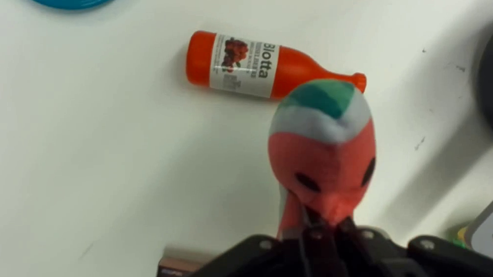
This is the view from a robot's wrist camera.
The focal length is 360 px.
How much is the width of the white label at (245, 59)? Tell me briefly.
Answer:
The estimated width of the white label at (245, 59) is 0.038 m.
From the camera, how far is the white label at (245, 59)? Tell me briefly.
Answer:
The white label at (245, 59) lies at roughly 0.212 m from the camera.
